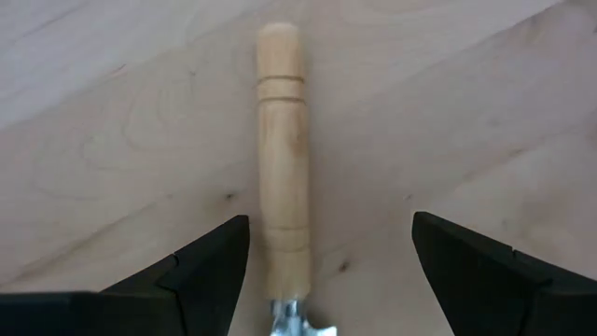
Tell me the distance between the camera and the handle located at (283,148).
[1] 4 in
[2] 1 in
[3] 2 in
1
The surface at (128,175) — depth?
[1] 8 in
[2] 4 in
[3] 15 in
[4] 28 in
2
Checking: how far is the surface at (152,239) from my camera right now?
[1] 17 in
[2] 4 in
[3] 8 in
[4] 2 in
2
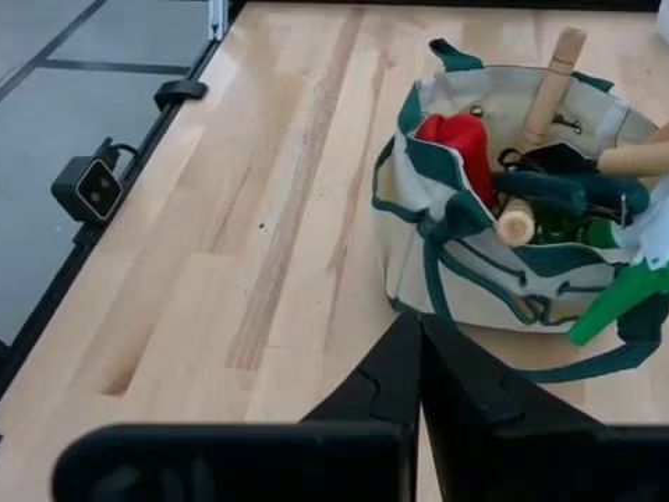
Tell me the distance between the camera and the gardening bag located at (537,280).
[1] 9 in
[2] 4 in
1
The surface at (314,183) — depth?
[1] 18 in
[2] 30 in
1
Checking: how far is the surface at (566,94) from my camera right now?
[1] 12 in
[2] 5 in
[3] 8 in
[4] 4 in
1
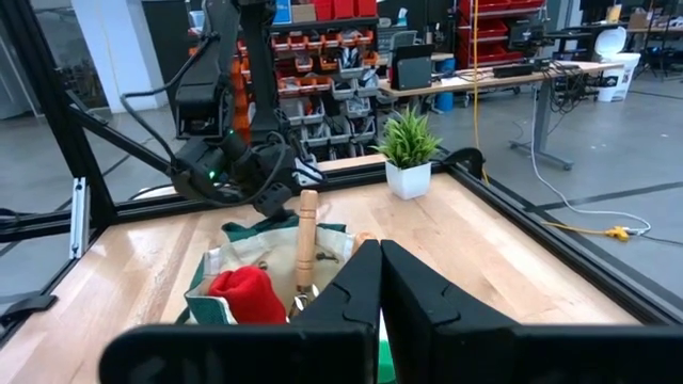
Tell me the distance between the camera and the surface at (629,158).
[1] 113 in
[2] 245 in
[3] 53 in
1
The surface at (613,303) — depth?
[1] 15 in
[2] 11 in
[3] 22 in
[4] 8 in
1
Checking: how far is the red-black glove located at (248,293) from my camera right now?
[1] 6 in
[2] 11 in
2
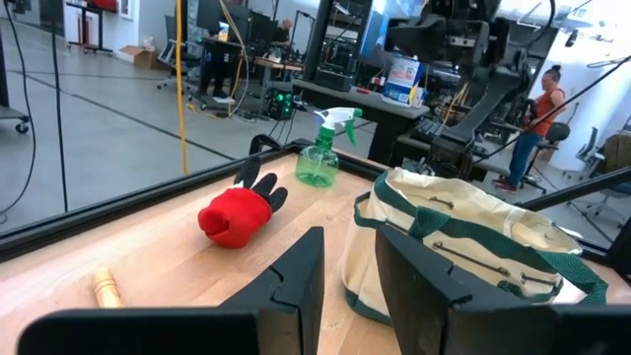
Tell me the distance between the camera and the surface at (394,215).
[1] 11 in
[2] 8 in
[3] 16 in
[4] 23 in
1
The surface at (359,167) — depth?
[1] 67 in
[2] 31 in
2
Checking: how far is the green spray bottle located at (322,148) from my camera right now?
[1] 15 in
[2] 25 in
2
